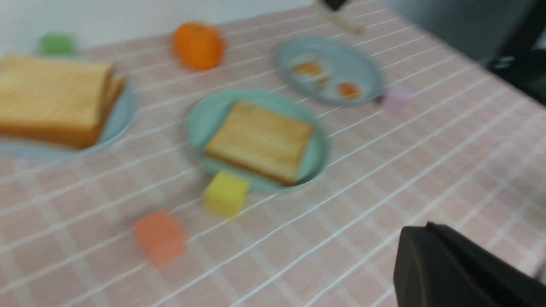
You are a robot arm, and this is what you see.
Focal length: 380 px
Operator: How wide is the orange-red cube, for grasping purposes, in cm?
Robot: 3.7
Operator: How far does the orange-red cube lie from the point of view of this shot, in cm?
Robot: 37.0
